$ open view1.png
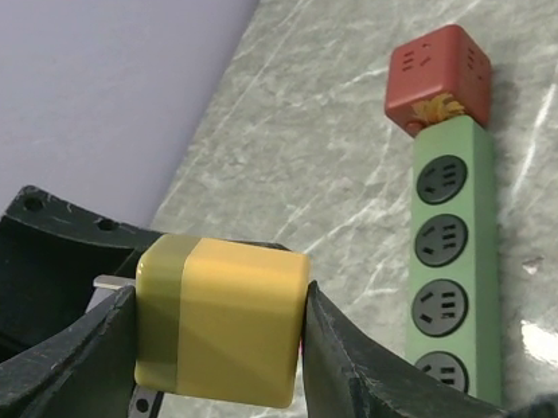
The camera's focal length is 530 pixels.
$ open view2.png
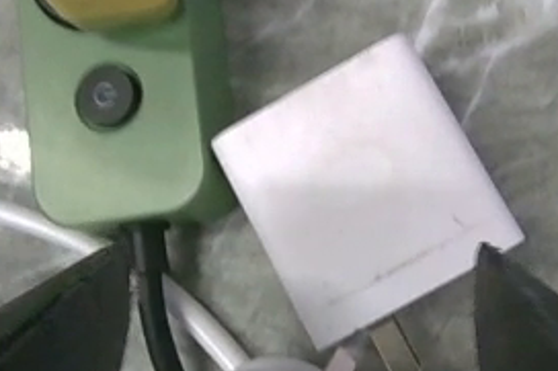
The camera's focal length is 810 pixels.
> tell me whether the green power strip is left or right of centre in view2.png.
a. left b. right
a.
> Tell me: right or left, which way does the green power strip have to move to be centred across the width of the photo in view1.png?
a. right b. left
b.
